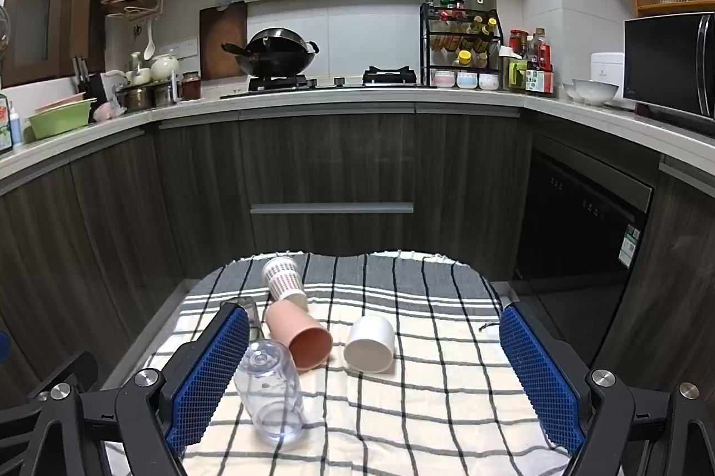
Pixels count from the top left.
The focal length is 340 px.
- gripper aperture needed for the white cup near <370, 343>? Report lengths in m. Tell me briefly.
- Best guess: 0.066 metres.
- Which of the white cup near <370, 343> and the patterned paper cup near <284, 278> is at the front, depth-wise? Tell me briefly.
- Closer: the white cup
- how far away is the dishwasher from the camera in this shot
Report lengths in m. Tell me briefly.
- Estimated at 0.772 metres.
